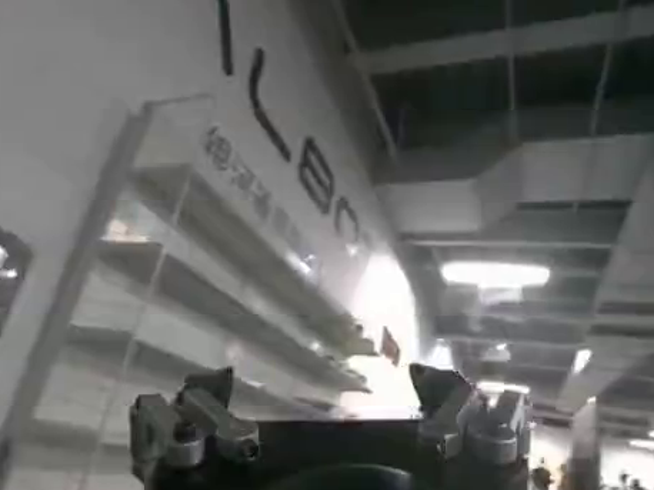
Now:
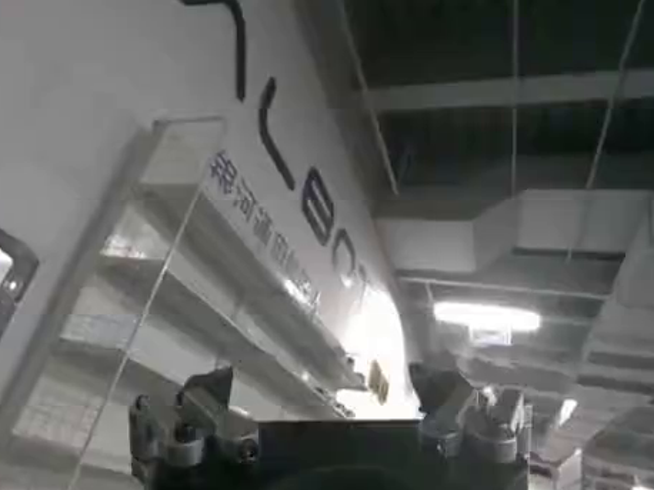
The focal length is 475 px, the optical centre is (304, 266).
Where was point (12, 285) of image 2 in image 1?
[10, 275]
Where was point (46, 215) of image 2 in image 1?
[44, 206]
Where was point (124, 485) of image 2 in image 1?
hidden
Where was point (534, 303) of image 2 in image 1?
[543, 257]
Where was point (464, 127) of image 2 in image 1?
[461, 84]
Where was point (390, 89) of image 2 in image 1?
[382, 50]
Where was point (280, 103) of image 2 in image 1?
[270, 74]
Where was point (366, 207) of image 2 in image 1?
[365, 173]
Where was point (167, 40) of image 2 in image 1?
[148, 20]
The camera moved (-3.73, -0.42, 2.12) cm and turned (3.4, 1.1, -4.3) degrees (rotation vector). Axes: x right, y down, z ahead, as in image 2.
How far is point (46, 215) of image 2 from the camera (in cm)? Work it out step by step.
In image 1: (44, 206)
Lens distortion: small
Without the rotation = (44, 206) rotated by (-3.4, -1.1, 4.3) degrees = (38, 214)
Shift in x = 38 - 46 = -8 px, too small to triangulate
Estimated depth ≈ 162.2 cm
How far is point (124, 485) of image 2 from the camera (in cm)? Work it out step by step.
In image 1: hidden, so can't triangulate
Estimated depth ≈ 207.1 cm
